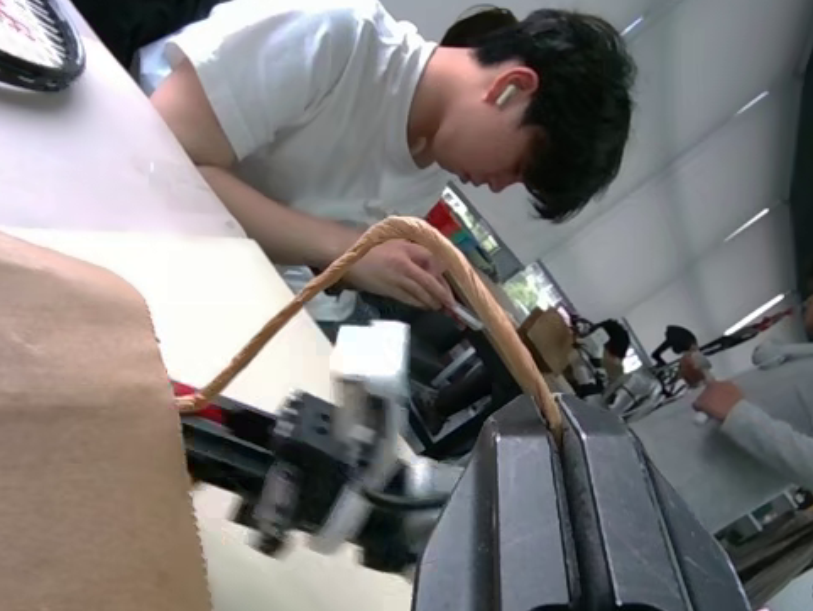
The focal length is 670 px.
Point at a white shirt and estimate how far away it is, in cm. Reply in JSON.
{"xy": [310, 70], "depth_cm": 75.8}
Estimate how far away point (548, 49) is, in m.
0.749
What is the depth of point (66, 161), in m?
0.462
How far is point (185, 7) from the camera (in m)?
0.837
